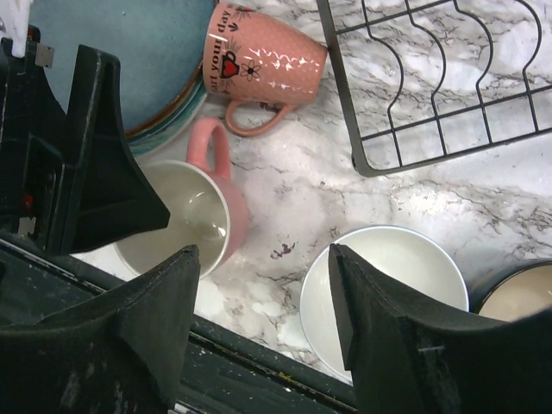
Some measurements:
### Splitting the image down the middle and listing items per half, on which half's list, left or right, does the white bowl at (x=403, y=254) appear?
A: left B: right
B: right

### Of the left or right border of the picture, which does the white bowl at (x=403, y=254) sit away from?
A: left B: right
A: left

